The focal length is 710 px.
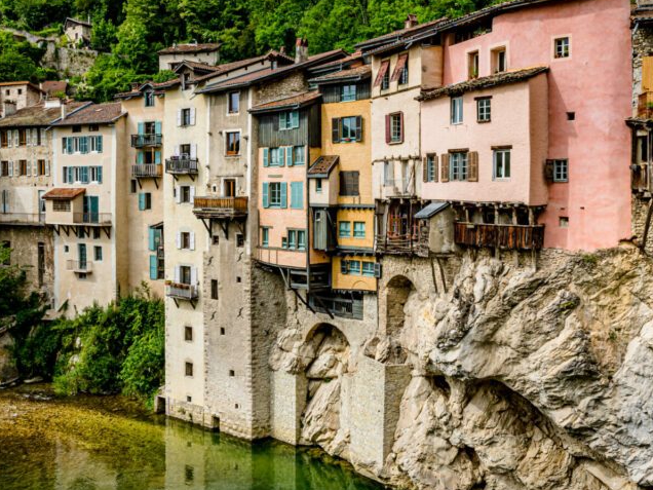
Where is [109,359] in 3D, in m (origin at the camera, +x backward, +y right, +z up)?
(-42.69, -13.18, -6.91)

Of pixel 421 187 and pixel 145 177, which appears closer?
pixel 421 187

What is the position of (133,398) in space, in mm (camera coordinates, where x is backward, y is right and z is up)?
(-41515, -11317, -8979)

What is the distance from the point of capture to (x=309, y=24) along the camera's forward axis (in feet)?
213

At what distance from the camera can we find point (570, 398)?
25467 millimetres

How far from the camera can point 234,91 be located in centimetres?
3678

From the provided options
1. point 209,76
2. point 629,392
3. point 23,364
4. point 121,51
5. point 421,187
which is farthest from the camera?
point 121,51

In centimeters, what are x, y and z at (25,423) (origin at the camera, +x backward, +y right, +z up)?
(-3798, -1635, -970)

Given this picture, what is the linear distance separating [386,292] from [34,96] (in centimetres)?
5137

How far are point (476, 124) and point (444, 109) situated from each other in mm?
2004

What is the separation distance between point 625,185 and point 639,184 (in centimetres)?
55

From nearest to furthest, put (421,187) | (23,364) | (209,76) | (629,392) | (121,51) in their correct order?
(629,392), (421,187), (209,76), (23,364), (121,51)

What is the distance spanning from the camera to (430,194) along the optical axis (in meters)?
30.3

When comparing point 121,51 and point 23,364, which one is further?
point 121,51

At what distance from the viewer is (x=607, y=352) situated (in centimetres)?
2531

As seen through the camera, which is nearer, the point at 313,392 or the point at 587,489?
the point at 587,489

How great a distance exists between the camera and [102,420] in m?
38.6

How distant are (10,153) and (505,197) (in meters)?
37.2

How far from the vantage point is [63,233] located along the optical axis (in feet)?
153

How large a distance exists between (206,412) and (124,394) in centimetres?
718

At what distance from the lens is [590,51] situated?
25.1 m

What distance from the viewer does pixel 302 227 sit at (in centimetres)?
3428

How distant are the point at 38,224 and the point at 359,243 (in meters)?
25.4
